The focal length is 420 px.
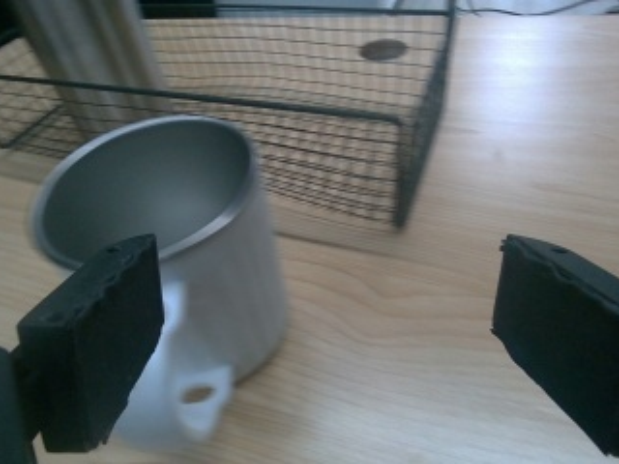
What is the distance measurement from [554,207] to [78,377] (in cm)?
27.2

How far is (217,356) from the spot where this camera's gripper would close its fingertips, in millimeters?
91

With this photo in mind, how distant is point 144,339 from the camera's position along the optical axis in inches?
3.18

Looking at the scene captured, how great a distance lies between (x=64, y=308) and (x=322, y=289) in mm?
182

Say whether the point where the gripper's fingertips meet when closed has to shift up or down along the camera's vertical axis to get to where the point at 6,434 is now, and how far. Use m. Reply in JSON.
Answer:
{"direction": "down", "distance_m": 0.016}

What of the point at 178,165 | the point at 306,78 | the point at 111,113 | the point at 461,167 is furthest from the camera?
the point at 306,78

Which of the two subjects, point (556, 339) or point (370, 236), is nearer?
point (556, 339)

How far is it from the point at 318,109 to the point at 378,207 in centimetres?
8.5

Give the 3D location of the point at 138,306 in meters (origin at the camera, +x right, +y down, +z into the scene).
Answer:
(-0.032, 0.014, 0.078)

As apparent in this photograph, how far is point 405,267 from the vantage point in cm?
24.1

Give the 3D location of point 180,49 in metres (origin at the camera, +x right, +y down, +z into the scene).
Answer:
(-0.155, -0.219, 0.496)

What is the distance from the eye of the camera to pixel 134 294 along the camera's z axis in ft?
0.252

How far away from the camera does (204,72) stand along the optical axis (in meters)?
0.444

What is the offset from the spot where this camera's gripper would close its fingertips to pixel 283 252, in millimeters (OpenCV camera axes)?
(-20, 6, 146)

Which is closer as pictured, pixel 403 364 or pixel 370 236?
pixel 403 364

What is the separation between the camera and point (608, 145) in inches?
11.43

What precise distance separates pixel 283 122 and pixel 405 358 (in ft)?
0.739

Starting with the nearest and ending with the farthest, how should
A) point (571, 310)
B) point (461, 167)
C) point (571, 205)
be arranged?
1. point (571, 310)
2. point (571, 205)
3. point (461, 167)

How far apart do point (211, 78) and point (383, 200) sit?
0.838 feet

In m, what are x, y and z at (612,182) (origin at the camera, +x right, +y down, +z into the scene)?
(0.187, -0.031, 0.267)

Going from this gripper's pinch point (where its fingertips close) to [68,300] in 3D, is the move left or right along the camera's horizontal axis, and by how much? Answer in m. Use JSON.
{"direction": "left", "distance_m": 0.041}

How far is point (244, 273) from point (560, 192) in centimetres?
21.4

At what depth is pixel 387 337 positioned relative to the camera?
213mm

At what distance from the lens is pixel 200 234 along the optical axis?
0.428 ft

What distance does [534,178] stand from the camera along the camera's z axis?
0.908ft

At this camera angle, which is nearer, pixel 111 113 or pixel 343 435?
pixel 343 435

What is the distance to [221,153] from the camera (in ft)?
0.607
